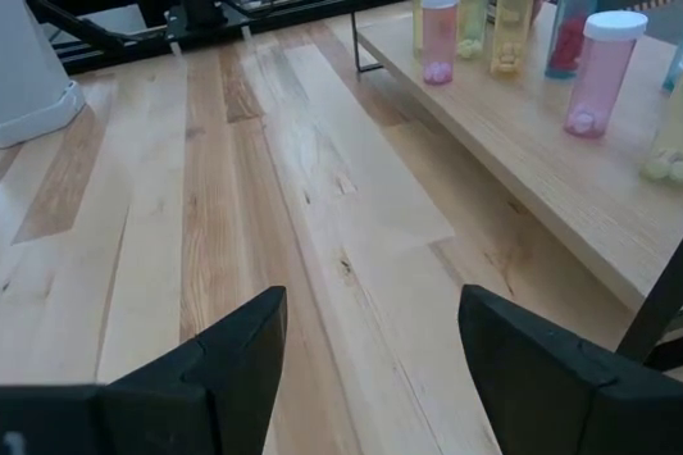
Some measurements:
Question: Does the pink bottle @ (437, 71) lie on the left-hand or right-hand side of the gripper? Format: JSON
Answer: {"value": "right"}

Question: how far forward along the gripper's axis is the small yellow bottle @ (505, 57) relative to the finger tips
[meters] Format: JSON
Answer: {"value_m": 0.241}

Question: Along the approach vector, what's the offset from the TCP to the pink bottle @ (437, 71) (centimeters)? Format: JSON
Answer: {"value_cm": 24.5}

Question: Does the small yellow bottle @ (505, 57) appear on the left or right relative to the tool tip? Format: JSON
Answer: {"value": "right"}

